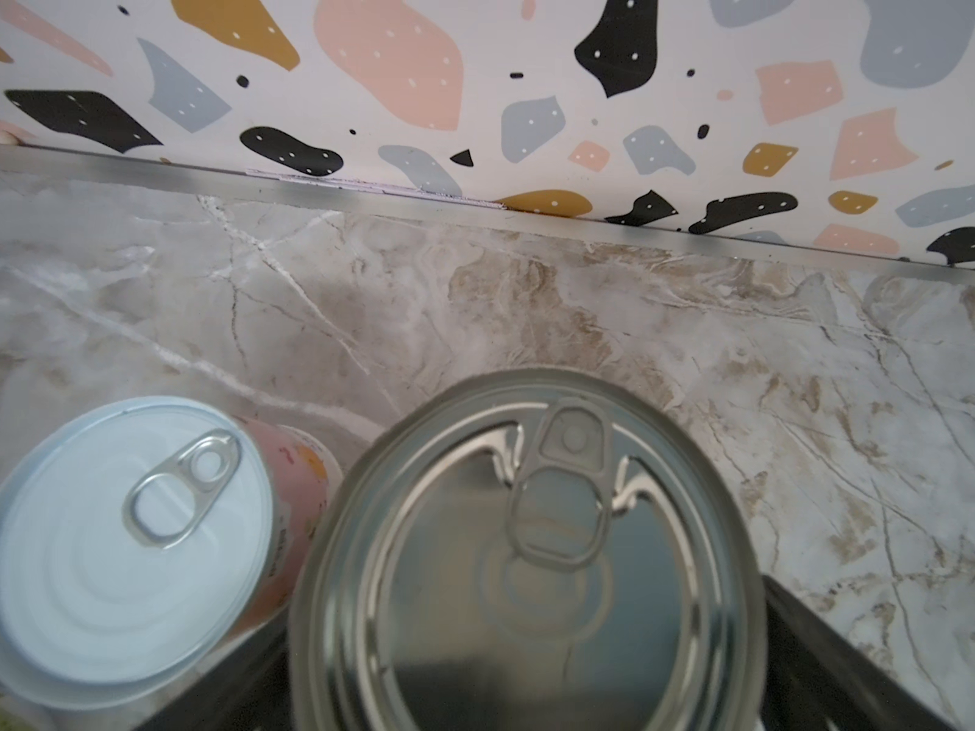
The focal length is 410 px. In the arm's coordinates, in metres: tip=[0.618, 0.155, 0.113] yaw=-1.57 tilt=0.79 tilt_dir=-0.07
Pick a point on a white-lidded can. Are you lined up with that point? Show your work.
White-lidded can: at (147, 526)
Going straight down, the gripper lands at: (533, 557)
Error right in the picture ≈ -0.113 m
Error up in the picture ≈ 0.012 m
Picture right, in the arm's axes = (cos(yaw), sin(yaw)) = (cos(-1.57), sin(-1.57)) = (0.001, -1.000)
Picture up, in the arm's axes = (-sin(yaw), cos(yaw)) = (1.000, 0.001)
Move = error right · picture right + error up · picture up = -0.113 · (0.001, -1.000) + 0.012 · (1.000, 0.001) = (0.012, 0.113) m
New position = tip + move = (0.618, 0.155) + (0.012, 0.113) = (0.630, 0.268) m
Length of the move = √(0.012² + 0.113²) = 0.114 m
Lined up (within 0.02 m)? 0.114 ≥ 0.02, so no
